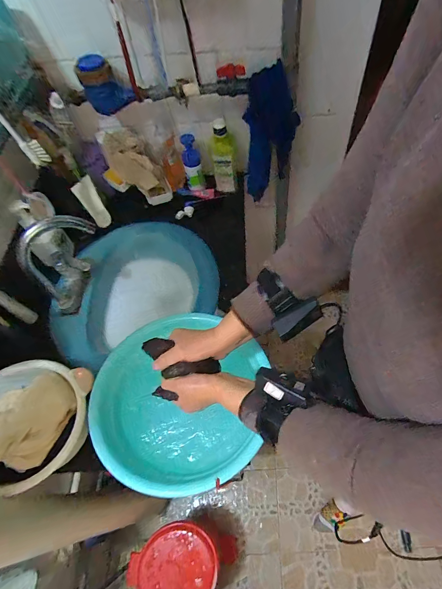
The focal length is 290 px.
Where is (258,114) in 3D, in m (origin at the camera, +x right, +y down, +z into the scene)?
(0.116, -0.447, 0.850)

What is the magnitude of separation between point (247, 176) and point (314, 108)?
0.817 feet

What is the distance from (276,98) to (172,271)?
525 mm

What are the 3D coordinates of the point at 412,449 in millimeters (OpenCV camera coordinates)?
(171, 139, 213)

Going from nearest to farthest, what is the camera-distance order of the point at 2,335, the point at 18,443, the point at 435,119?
the point at 435,119 → the point at 18,443 → the point at 2,335

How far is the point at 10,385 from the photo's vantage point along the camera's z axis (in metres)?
0.609

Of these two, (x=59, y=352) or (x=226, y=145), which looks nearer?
(x=59, y=352)

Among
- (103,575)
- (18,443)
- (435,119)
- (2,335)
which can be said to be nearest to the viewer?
(435,119)

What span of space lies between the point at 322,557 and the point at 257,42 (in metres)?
1.596

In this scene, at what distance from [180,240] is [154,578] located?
956mm

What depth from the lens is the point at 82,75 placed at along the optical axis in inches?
30.38

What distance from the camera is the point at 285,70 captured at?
2.601 feet

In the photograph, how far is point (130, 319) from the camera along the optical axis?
2.753 feet

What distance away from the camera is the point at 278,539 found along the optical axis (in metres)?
0.905

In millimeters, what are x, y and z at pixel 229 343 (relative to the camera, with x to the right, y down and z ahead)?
(19, 84, 434)

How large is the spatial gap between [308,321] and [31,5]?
3.005ft

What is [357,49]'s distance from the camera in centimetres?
80.7

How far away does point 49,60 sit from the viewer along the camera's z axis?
2.765ft

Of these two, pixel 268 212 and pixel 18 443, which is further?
pixel 268 212

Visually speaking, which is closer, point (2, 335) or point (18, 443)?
point (18, 443)

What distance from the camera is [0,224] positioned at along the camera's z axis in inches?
30.09

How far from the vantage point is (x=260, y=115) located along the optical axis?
0.849 meters

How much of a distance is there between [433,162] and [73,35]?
38.28 inches
